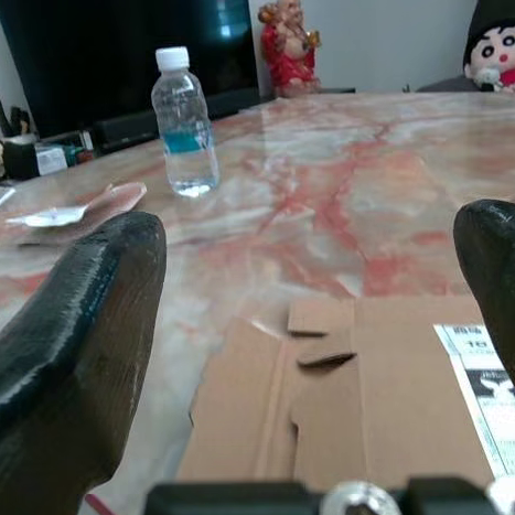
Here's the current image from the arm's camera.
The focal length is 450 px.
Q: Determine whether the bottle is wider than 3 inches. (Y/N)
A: N
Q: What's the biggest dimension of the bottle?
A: I'd say 5.5 inches.
